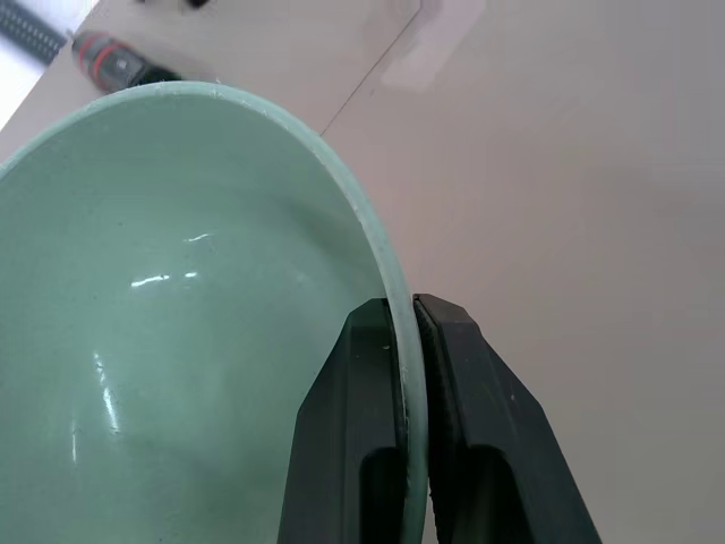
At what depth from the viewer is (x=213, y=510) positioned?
124 millimetres

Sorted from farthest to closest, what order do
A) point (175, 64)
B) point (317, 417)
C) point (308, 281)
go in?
point (175, 64)
point (308, 281)
point (317, 417)

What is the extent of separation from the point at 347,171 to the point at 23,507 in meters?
0.136

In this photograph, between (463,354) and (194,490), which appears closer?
(463,354)

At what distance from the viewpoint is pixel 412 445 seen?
2.56 inches

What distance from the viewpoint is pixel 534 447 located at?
59 millimetres

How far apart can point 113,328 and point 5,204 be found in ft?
0.147

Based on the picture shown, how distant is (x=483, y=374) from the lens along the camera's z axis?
0.064 meters

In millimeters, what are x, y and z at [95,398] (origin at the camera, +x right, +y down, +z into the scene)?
(-82, 38, 136)

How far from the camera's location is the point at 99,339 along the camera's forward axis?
0.452 feet

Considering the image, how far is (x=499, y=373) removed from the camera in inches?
2.56

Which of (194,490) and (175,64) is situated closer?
(194,490)

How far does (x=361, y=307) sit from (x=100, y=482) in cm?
10.7

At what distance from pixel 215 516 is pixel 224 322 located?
0.054m

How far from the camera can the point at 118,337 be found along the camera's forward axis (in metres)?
0.137

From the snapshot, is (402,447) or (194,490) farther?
(194,490)

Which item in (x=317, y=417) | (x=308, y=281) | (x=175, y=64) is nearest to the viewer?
(x=317, y=417)

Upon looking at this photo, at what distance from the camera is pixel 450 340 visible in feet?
0.223

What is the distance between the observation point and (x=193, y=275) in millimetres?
132

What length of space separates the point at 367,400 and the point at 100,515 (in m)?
0.113

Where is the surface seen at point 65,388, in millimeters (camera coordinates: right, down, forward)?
(-92, 35, 136)

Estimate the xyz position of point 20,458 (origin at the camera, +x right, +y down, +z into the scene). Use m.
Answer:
(-0.101, 0.055, 0.130)
